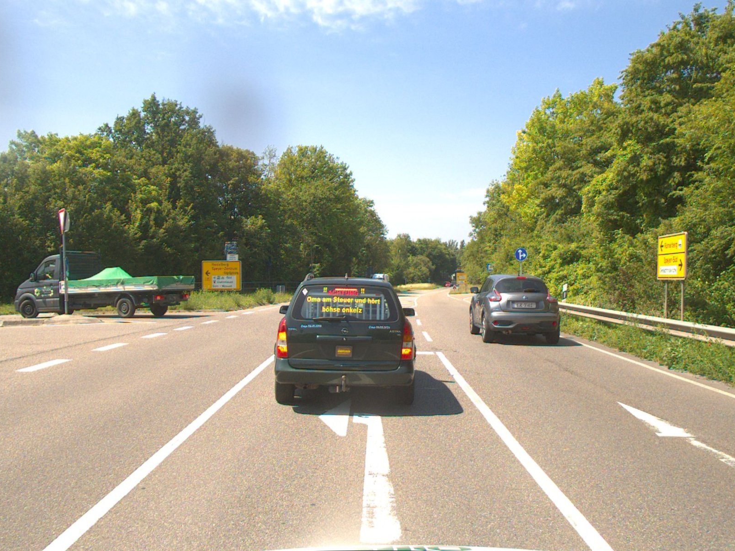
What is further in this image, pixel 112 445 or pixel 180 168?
pixel 180 168

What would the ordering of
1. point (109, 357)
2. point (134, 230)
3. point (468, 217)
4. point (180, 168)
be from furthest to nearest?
point (468, 217) > point (180, 168) > point (134, 230) > point (109, 357)

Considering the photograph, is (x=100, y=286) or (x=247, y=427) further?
(x=100, y=286)

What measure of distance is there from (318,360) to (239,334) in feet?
35.3

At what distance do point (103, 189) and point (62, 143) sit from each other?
4.62m

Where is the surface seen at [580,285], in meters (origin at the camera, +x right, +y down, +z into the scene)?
(9.13, 0.42, 31.74)

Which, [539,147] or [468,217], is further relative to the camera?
[468,217]

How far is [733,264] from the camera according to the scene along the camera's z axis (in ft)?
61.9

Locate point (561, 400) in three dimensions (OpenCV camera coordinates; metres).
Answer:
(2.43, 1.50, 9.30)

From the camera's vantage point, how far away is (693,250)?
1936 centimetres

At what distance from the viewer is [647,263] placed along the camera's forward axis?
2095cm

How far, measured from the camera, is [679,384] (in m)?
10.9

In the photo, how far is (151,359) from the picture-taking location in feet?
42.6

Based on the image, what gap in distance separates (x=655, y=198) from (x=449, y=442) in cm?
2201

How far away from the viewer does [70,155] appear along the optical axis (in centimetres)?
5058

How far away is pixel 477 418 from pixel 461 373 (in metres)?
3.71

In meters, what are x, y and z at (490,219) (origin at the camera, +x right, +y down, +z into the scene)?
(11.25, -4.92, 67.82)

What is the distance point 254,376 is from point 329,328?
330 cm

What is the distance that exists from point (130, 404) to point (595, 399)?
5663mm

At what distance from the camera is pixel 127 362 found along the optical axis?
12.5 m

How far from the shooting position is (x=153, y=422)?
24.8ft

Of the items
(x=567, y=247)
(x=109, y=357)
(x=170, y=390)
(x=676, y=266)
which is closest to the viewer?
(x=170, y=390)

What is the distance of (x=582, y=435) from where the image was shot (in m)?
7.16
